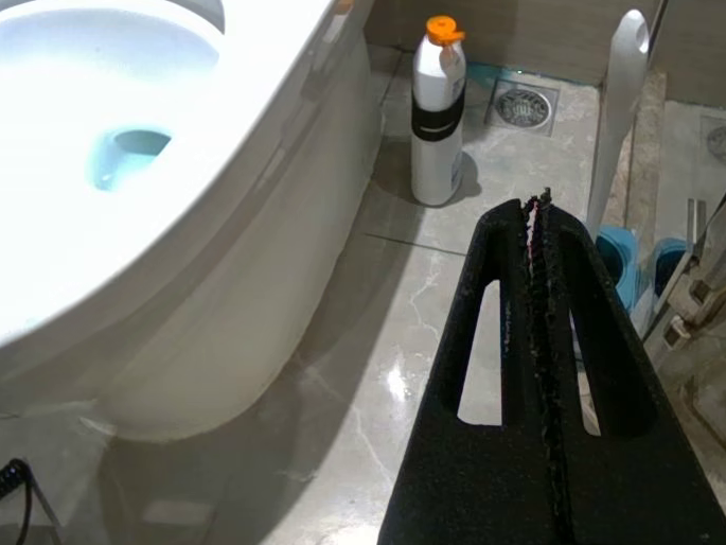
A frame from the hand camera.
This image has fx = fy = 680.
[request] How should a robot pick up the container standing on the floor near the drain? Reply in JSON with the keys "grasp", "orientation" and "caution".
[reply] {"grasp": "close the jaws around the middle of the body", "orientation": "keep it upright", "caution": "avoid squeezing hard or pulling on the top, as it may contain liquid"}
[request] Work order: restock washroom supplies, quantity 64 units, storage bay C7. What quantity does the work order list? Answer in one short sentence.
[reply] The work order lists a quantity of 64 units.
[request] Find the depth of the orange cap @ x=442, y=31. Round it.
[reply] Looks like 0.70 m.
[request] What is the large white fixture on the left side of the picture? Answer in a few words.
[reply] A toilet
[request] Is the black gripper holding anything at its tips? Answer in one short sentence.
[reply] No, its jaws are closed and don't appear to be holding anything.
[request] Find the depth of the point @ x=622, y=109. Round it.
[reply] About 0.48 m.
